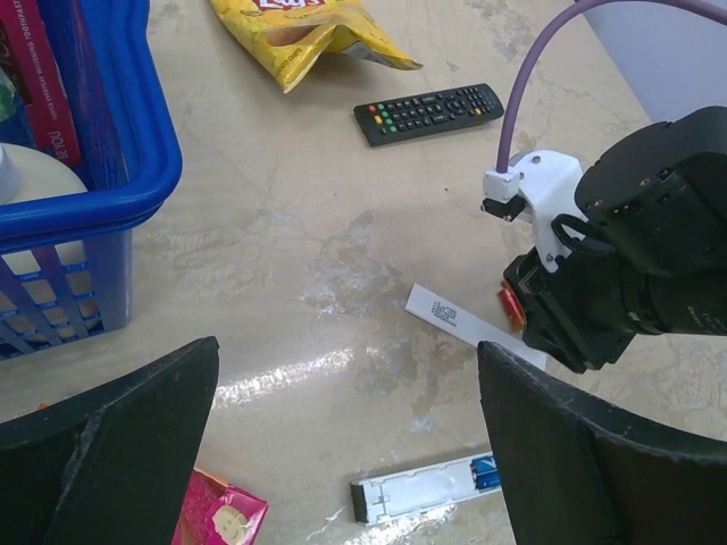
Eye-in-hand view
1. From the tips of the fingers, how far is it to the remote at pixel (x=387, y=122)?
36.2 cm.
